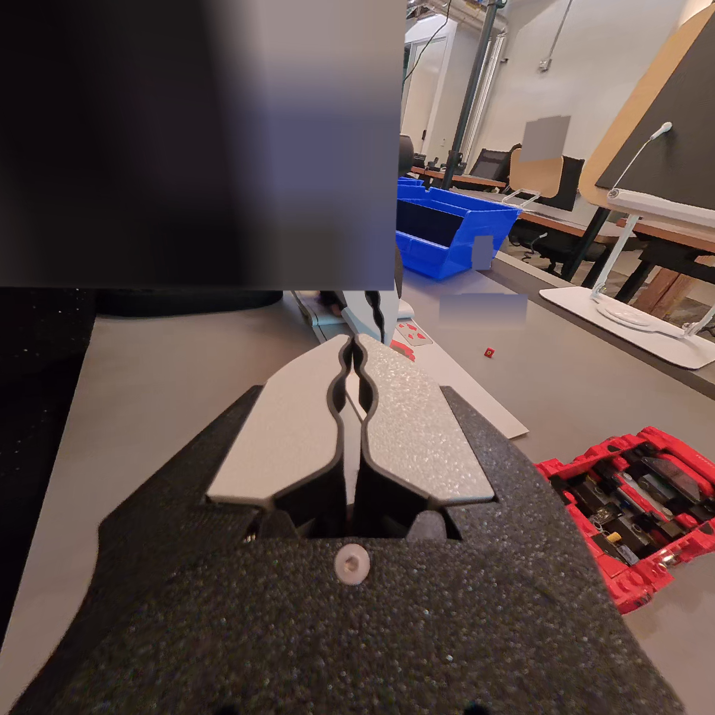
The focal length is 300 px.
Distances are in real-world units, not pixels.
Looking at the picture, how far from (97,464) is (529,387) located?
335 mm

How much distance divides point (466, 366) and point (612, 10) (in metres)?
5.858

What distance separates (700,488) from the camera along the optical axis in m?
0.187

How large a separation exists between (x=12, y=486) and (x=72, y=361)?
4.11 inches

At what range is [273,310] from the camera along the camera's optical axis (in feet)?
1.086

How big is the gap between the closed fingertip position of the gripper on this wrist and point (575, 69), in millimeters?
5938

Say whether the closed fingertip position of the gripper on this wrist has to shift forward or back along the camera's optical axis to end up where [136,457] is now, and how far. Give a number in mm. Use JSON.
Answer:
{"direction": "forward", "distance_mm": 27}

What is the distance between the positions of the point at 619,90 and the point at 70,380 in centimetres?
565.7

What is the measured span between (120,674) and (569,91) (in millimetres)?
5982

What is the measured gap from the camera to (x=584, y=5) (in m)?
3.682

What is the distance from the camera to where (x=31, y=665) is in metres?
0.105

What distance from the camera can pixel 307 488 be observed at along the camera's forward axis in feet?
0.220

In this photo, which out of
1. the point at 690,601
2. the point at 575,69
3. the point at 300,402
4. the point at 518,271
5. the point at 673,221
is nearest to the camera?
the point at 300,402

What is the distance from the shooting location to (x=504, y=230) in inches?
23.04

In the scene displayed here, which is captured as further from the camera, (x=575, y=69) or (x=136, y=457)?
(x=575, y=69)

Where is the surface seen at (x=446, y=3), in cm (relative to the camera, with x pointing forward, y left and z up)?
(398.4, -118.5, 469.7)

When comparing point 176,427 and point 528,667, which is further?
point 176,427

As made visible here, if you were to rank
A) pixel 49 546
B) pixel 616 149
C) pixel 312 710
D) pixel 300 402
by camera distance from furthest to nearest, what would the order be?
pixel 616 149 → pixel 49 546 → pixel 300 402 → pixel 312 710

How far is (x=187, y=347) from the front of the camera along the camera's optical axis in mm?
256

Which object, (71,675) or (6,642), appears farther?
(6,642)

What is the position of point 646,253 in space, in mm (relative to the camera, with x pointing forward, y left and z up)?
(1339, -1289, 465)

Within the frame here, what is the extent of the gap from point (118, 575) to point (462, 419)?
3.15 inches

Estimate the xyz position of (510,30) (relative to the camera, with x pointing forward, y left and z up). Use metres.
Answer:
(4.431, -2.263, 4.832)

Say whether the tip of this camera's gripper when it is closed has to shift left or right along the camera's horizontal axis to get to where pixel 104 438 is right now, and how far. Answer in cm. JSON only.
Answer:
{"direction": "left", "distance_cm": 14.8}

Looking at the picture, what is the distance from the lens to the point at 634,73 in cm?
341.2

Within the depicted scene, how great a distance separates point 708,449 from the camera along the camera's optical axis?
0.850 ft

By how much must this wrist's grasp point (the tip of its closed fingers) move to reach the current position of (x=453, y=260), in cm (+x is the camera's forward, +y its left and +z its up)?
(32.5, -15.2, 14.3)
